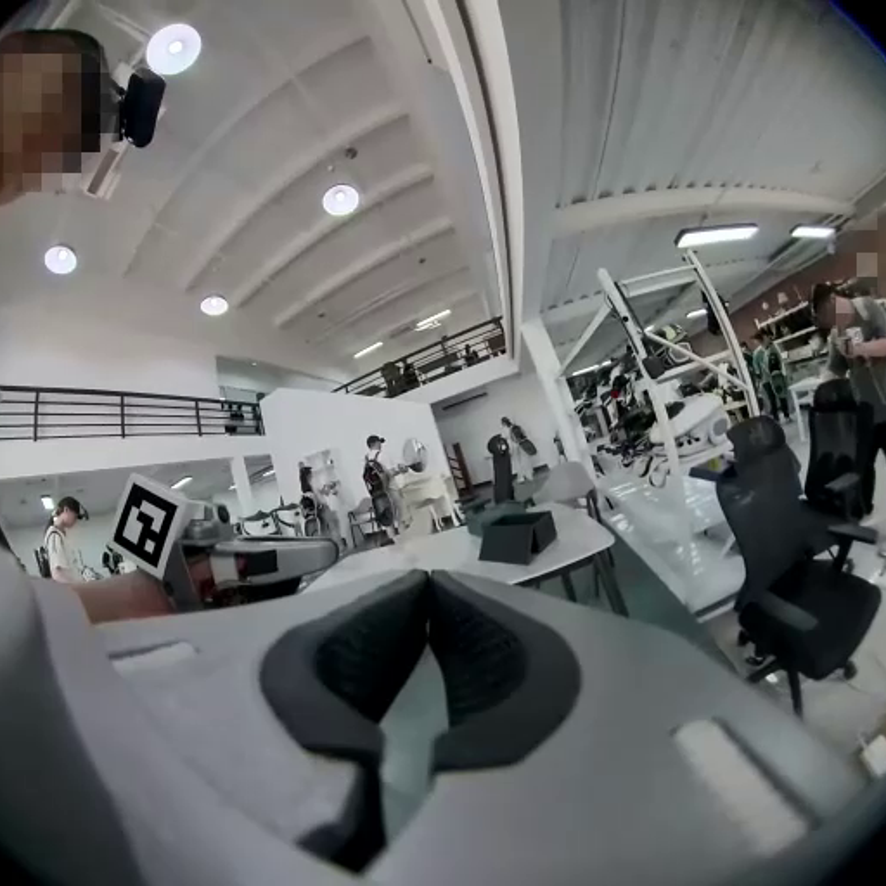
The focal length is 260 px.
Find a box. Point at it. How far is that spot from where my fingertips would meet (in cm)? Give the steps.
Where the fingertips would meet: at (409, 561), depth: about 10.7 cm
Box: at (518, 535), depth: about 78.2 cm
Ahead = object depth - fingertip depth = 78.2 - 10.7 = 67.5 cm
Right of the fingertips: about 30.2 cm
Down from the fingertips: about 25.7 cm
Straight-line distance = sqrt(ahead^2 + right^2 + down^2) = sqrt(67.5^2 + 30.2^2 + 25.7^2) = 78.3 cm
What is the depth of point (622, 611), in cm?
60.9
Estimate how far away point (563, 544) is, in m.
0.747
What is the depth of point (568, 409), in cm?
290.8
